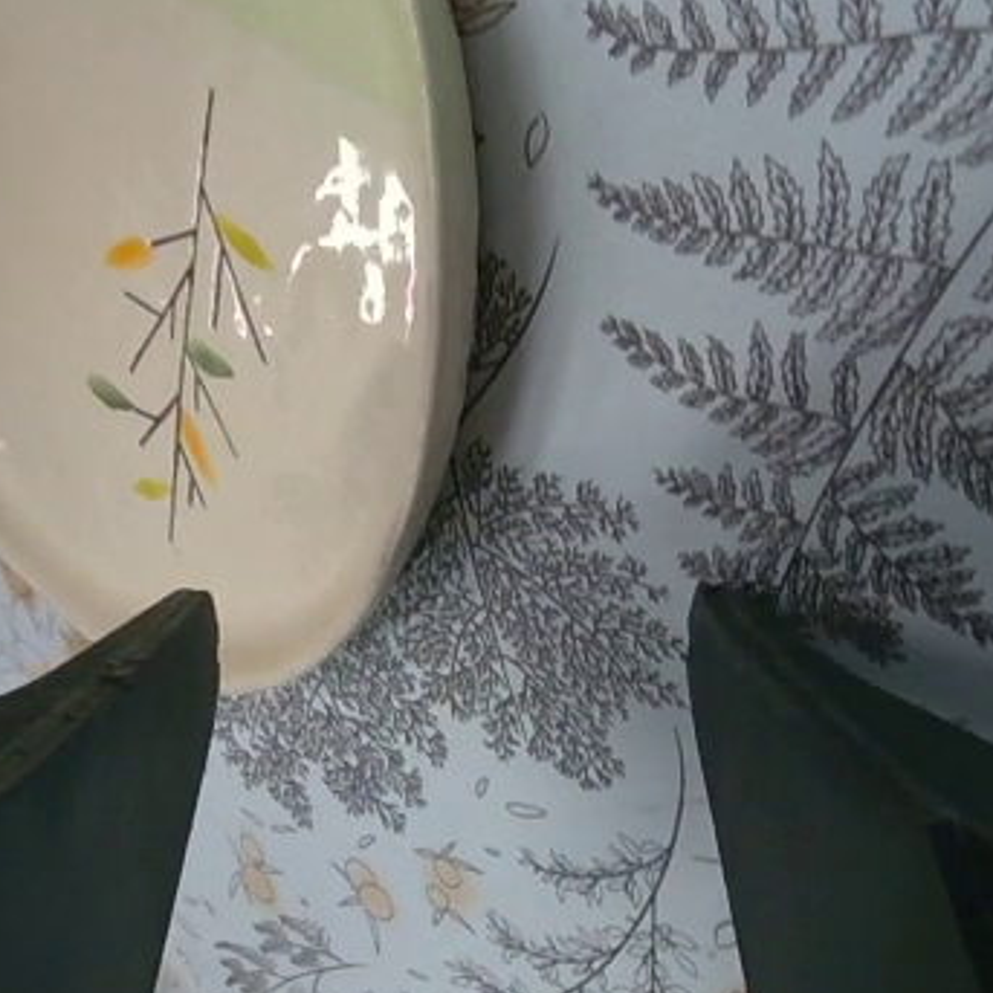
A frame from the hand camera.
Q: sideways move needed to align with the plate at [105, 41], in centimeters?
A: left: 6.0 centimeters
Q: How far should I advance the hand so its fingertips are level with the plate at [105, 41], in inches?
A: 3.8 inches
